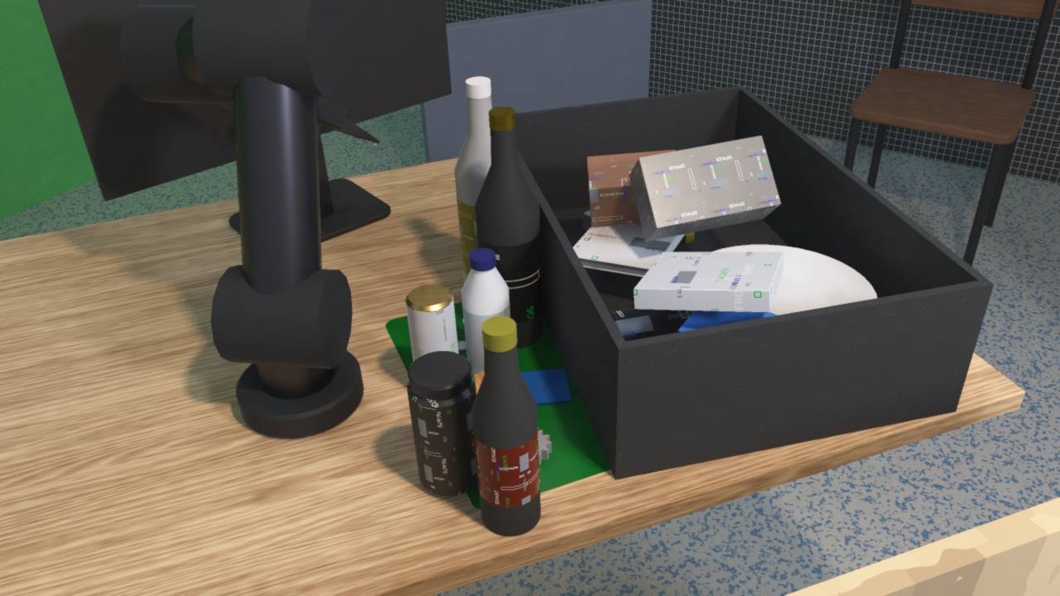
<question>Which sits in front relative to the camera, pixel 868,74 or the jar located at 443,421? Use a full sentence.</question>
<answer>Comparing pixel 868,74 with the jar located at 443,421, the nearer to the camera is the jar located at 443,421.</answer>
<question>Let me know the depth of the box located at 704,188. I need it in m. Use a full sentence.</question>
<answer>The distance from the camera to the box located at 704,188 comes out to 1.12 m.</answer>
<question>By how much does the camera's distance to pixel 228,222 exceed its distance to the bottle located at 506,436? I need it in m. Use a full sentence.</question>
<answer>Relative to the camera, pixel 228,222 is deeper than the bottle located at 506,436 by 0.64 m.</answer>
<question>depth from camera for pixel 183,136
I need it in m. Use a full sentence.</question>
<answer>Pixel 183,136 is at a depth of 1.25 m.</answer>
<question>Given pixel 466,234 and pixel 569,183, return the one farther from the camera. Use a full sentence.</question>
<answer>Given pixel 466,234 and pixel 569,183, the farther one from the lens is pixel 569,183.</answer>
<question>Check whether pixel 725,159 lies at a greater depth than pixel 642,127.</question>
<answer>No.</answer>
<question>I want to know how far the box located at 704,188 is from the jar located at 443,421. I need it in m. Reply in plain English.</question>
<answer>Straight-line distance, the box located at 704,188 to the jar located at 443,421: 0.47 m.</answer>
